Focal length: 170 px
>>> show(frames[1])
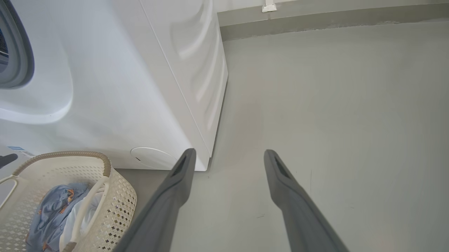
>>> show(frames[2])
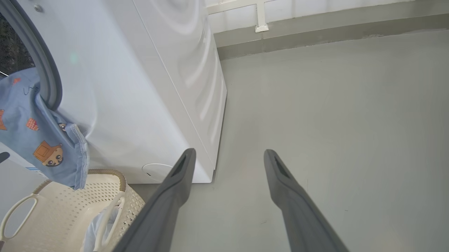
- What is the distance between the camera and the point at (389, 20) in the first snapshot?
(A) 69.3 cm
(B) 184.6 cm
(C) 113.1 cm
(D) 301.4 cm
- (A)
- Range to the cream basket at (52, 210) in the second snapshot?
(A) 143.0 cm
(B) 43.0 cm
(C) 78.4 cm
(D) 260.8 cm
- (B)
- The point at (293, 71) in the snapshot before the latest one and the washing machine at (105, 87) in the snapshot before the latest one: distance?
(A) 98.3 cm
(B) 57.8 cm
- (B)
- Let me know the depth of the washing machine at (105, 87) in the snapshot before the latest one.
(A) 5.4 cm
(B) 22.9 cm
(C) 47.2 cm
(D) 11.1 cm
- (B)
